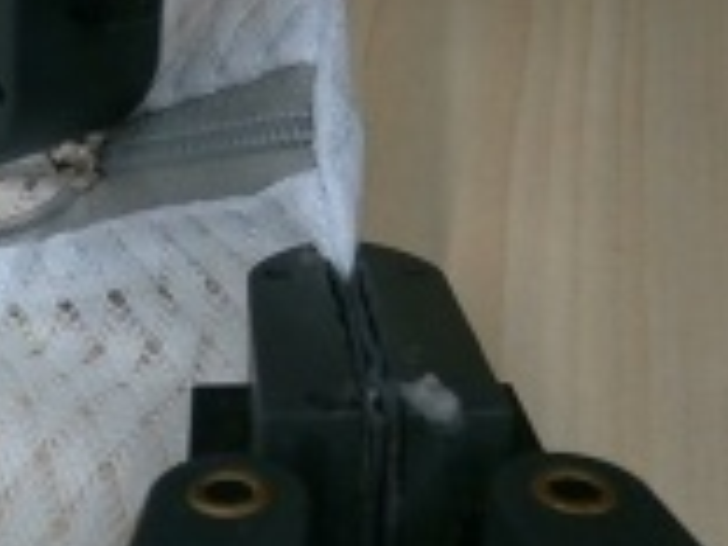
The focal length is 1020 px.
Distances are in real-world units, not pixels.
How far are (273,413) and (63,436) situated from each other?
0.156 feet

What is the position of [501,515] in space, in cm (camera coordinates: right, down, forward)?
(0.8, 1.5, 6.4)

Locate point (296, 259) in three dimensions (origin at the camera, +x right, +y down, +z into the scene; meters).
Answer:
(-0.006, -0.001, 0.094)

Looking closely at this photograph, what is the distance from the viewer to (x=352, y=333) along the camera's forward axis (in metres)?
0.082

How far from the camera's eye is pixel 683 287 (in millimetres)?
132

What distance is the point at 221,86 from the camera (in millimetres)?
131

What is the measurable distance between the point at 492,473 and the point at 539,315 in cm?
6.0

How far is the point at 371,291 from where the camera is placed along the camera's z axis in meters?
0.088

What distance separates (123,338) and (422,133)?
0.173ft

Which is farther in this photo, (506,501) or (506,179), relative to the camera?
(506,179)

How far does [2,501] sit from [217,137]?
50 millimetres

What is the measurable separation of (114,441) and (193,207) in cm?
3.0

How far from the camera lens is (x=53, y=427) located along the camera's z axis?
0.109m

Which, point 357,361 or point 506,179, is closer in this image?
point 357,361

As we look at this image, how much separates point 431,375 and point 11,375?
61 mm

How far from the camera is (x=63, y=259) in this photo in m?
0.122

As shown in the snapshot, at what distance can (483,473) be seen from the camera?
7.1 centimetres

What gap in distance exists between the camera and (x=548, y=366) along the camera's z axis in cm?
12.6

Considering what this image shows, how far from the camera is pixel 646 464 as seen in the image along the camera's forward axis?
0.393 ft

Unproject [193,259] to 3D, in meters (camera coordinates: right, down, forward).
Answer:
(-0.021, -0.002, 0.120)
